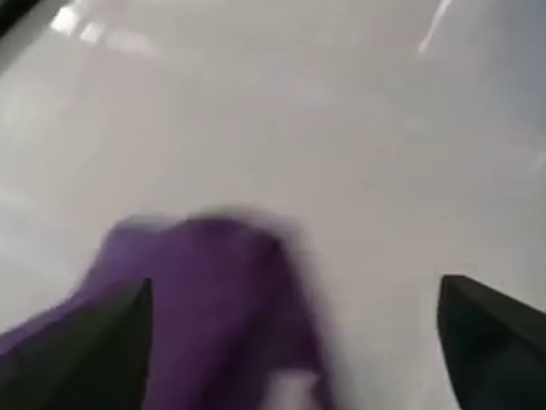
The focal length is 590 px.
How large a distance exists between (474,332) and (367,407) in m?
0.12

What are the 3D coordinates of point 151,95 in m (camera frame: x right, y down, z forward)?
(-0.061, -0.055, 0.292)

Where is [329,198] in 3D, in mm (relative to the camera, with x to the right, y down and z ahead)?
(23, -3, 250)

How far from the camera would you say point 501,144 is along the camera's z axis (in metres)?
0.26

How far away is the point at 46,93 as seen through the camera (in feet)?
0.98

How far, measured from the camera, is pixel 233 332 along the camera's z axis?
156 millimetres

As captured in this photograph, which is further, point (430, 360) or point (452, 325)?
point (430, 360)

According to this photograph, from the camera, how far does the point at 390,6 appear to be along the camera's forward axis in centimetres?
31.6

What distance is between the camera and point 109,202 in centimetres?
25.6

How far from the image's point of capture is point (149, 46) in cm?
31.2

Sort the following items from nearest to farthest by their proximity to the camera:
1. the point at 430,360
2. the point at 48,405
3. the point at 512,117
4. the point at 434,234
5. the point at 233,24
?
the point at 48,405 → the point at 430,360 → the point at 434,234 → the point at 512,117 → the point at 233,24

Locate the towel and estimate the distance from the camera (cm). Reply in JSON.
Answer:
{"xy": [207, 361], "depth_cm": 15.1}

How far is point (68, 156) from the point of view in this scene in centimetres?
27.3

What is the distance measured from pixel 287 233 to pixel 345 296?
1.41 inches

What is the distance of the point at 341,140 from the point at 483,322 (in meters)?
0.18

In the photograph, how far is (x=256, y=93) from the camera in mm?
287

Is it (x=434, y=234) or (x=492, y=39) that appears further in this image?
(x=492, y=39)

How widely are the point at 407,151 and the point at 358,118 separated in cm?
2.9
